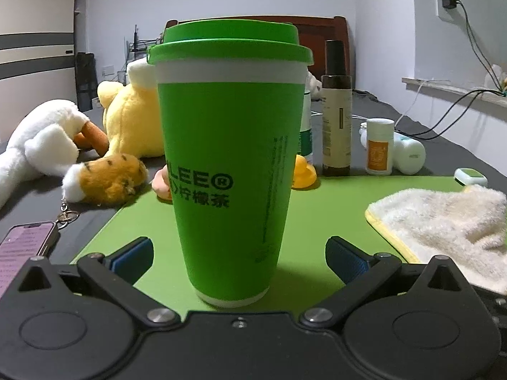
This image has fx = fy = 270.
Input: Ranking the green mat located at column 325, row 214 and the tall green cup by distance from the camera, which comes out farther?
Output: The green mat
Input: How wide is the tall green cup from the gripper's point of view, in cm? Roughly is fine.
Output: Around 7 centimetres
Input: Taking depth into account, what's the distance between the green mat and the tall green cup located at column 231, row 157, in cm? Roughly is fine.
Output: Around 19 centimetres
